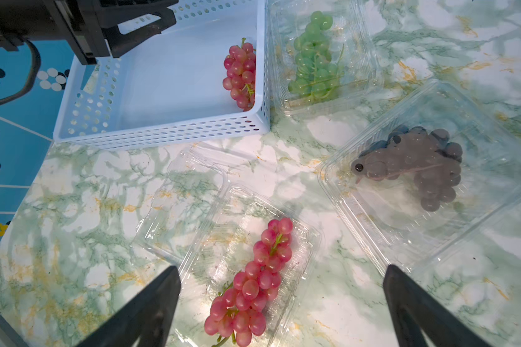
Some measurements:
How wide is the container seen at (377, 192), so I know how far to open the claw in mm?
The container seen at (377, 192) is roughly 220 millimetres across.
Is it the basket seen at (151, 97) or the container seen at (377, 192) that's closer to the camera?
Of the two, the basket seen at (151, 97) and the container seen at (377, 192), the one nearest the camera is the container.
